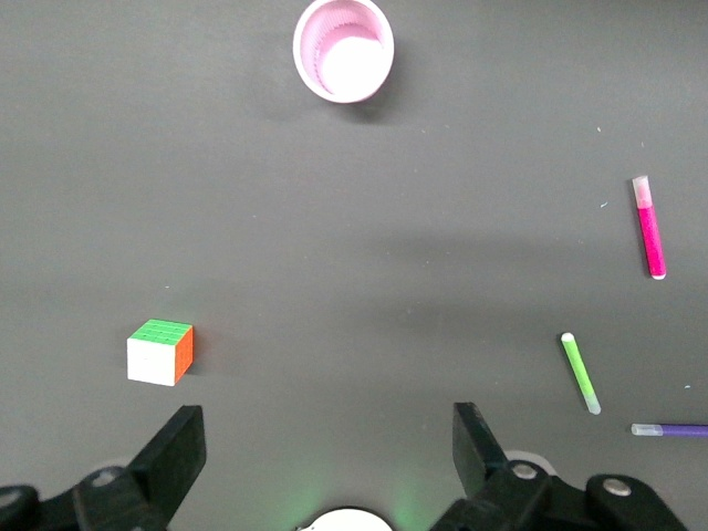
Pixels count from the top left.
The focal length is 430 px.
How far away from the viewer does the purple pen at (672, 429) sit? About 23.4 inches
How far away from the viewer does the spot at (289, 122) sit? About 19.6 inches
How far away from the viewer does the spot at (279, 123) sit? About 19.6 inches
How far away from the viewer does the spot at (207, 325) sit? About 23.1 inches
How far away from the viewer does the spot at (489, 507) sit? About 3.4 inches
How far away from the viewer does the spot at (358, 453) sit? About 25.4 inches
